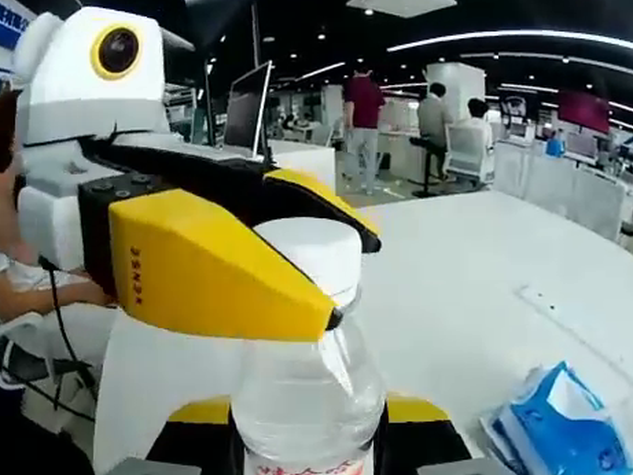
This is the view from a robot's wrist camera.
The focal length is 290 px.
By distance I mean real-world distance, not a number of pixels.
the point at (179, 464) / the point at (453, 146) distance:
312 centimetres.
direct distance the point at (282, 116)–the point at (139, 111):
574 centimetres.
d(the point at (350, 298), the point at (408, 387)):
23 centimetres.
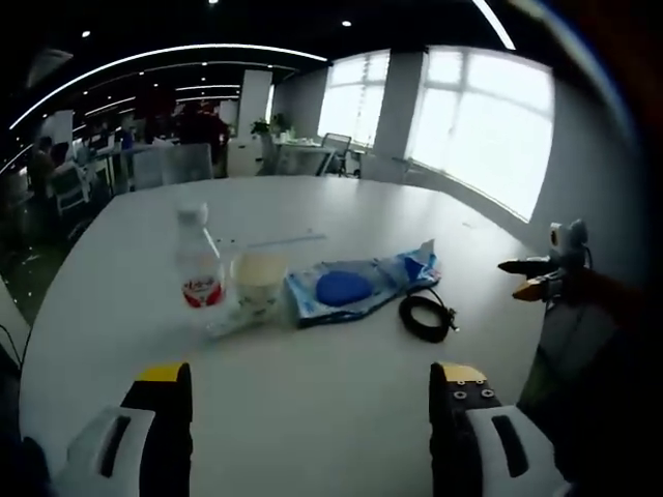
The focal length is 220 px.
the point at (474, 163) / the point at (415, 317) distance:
234 centimetres.
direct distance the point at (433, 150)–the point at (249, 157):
242 centimetres.
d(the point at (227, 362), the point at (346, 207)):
55 centimetres.
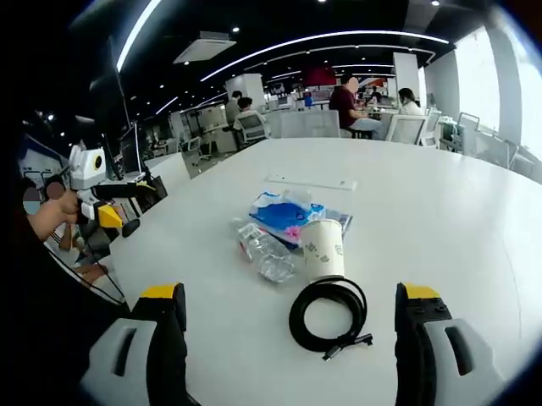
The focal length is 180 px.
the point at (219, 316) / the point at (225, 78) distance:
618 centimetres.
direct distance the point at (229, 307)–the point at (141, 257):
34 centimetres.
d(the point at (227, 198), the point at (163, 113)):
610 centimetres.
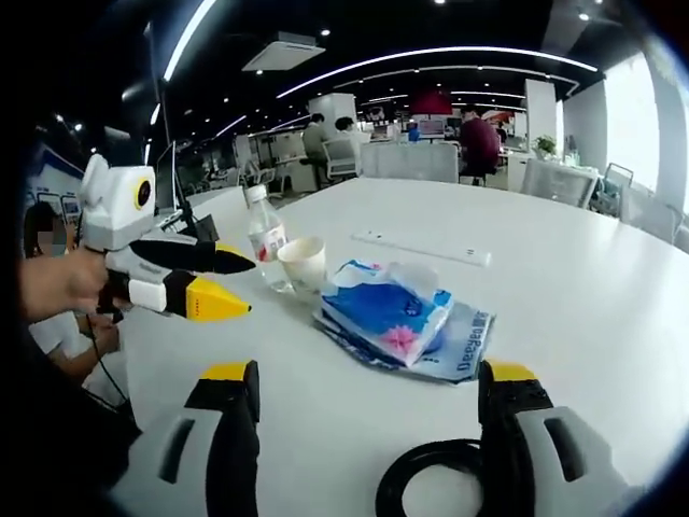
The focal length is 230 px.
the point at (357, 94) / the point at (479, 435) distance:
630 centimetres.
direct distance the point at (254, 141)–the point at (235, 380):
609 centimetres.
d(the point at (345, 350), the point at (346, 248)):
26 centimetres.
